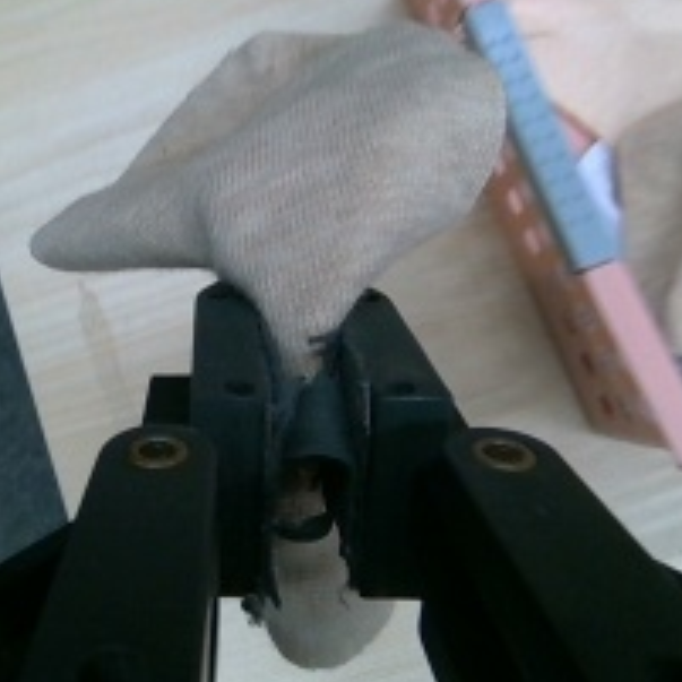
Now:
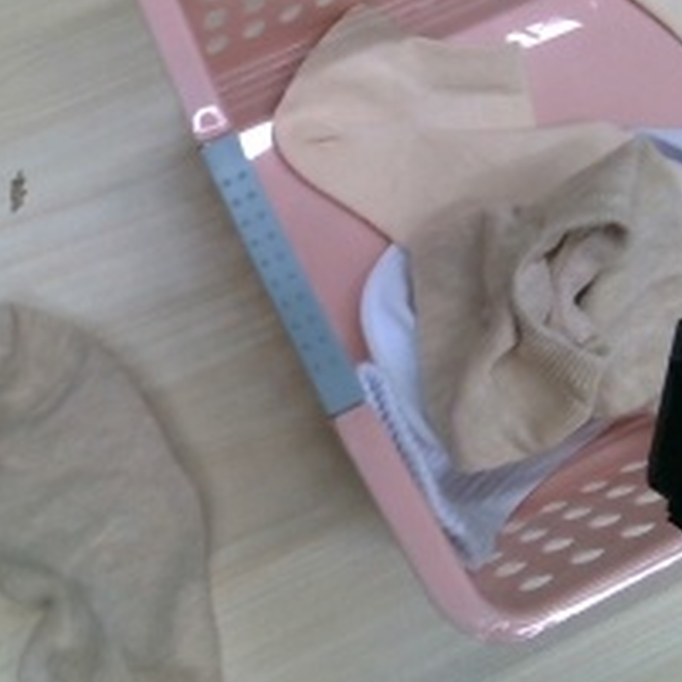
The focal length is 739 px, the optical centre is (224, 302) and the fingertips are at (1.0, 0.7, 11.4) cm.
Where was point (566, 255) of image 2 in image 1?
out of view
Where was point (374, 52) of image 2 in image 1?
out of view
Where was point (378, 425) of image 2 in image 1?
[628, 283]
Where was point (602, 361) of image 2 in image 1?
out of view
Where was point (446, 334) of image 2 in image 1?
[656, 227]
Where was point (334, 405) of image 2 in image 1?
[587, 259]
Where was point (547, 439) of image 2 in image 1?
out of view
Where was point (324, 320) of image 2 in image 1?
[580, 179]
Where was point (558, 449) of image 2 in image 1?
out of view
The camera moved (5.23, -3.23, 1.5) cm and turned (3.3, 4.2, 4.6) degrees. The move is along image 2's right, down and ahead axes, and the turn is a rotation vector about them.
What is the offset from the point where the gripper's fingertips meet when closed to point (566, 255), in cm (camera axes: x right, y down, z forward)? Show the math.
Same point in image 1: out of view, so can't triangulate
Depth by eye ≈ 21.9 cm
Right of the camera = (x - centre x) × depth / focal length = (566 - 224) × 21.9 / 739 = 10.1 cm
Down from the camera = (y - centre y) × depth / focal length = (255 - 302) × 21.9 / 739 = -1.4 cm
Offset = (right, down, depth) - fingertips = (10.1, -1.4, 21.9) - (1.0, 0.7, 11.4) = (9.1, -2.1, 10.5) cm
If I closed now, would that point be between the fingertips? no
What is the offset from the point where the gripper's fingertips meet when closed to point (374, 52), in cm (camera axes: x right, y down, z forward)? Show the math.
Same point in image 1: out of view, so can't triangulate
Depth by eye ≈ 27.7 cm
Right of the camera = (x - centre x) × depth / focal length = (374 - 224) × 27.7 / 739 = 5.6 cm
Down from the camera = (y - centre y) × depth / focal length = (52 - 302) × 27.7 / 739 = -9.4 cm
Offset = (right, down, depth) - fingertips = (5.6, -9.4, 27.7) - (1.0, 0.7, 11.4) = (4.6, -10.1, 16.3) cm
If I closed now, would that point be between the fingertips? no
